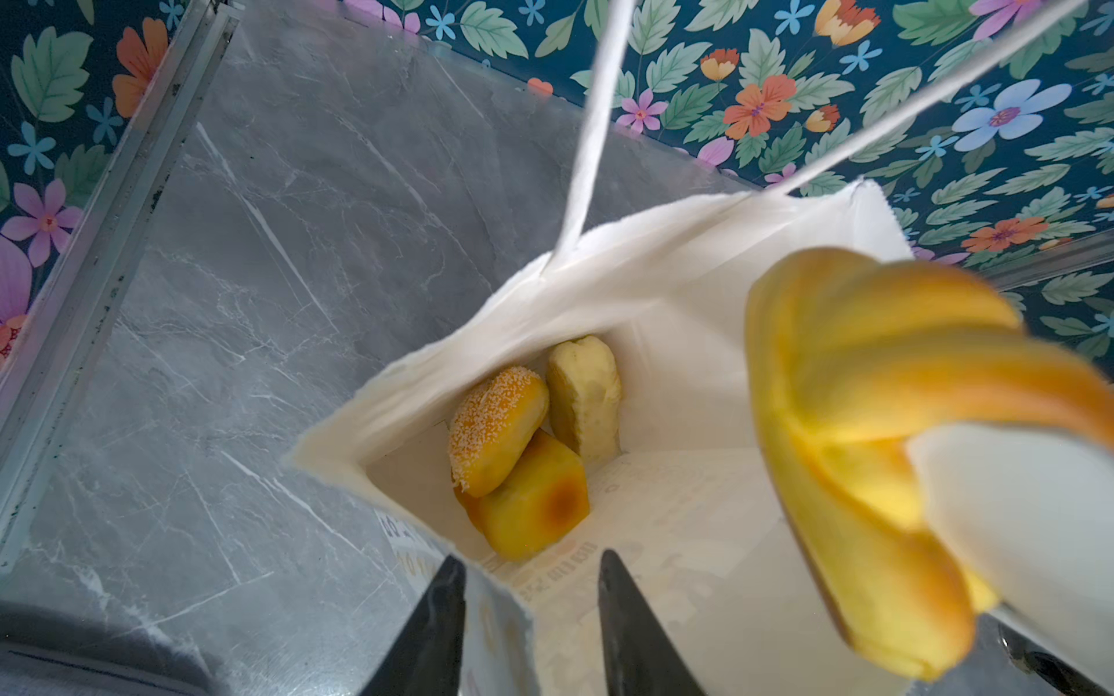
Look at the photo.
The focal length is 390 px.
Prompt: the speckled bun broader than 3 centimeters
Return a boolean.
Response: true

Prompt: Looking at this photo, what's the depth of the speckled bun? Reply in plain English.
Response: The depth at the speckled bun is 24.8 centimeters.

